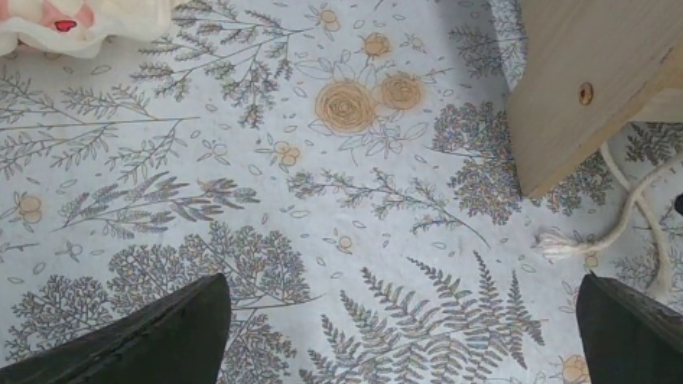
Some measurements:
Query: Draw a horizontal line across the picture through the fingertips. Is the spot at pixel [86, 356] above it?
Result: No.
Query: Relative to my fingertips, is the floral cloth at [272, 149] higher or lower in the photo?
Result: In the photo, the floral cloth at [272, 149] appears higher than the fingertips.
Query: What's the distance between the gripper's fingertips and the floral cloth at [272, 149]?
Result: I'd put it at 25.6 cm.
